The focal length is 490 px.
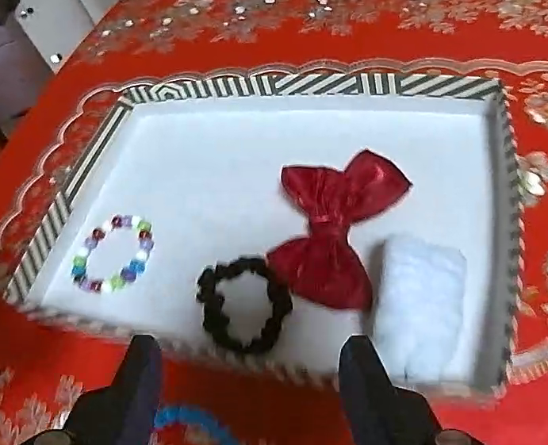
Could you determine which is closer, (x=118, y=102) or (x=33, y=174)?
(x=118, y=102)

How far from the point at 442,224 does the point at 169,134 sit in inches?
9.91

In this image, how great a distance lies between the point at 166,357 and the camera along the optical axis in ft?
0.97

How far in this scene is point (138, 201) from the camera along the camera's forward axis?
387 millimetres

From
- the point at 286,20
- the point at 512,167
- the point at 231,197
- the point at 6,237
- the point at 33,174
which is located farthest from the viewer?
the point at 286,20

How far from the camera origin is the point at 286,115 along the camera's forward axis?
401 mm

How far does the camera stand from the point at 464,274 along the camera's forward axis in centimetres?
24.9

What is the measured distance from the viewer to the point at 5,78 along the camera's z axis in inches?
38.05

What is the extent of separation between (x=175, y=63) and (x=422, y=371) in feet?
1.38

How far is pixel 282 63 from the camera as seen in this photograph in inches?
18.03

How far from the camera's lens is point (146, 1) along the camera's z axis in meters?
0.65

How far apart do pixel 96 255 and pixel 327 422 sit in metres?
0.22

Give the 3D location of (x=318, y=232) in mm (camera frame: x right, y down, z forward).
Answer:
(27, 6, 301)

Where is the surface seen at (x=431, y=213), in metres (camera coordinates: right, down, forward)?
(0.103, -0.006, 0.310)

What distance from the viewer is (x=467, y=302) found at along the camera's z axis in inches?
10.51

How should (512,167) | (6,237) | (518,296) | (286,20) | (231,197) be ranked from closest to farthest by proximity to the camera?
(518,296), (512,167), (231,197), (6,237), (286,20)

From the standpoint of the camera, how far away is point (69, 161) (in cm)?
45.5

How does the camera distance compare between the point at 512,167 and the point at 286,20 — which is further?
the point at 286,20

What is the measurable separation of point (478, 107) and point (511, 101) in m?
0.04

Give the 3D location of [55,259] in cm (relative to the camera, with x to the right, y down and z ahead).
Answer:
(-17.3, 3.0, 36.0)

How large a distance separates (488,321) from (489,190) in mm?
98

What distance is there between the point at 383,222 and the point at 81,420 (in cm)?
25.6

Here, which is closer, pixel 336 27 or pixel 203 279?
pixel 203 279
